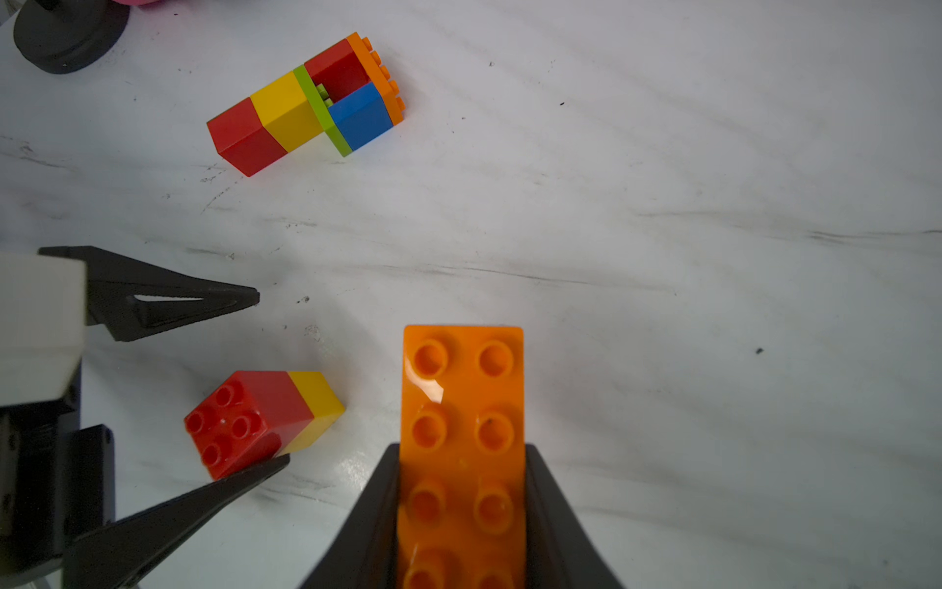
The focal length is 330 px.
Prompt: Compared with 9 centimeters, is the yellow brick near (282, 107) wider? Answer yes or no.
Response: no

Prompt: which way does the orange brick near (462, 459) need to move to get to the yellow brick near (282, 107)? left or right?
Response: left

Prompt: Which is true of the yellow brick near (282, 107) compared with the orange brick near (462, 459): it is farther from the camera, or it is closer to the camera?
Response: farther

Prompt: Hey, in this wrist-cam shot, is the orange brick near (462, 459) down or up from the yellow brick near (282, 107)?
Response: down

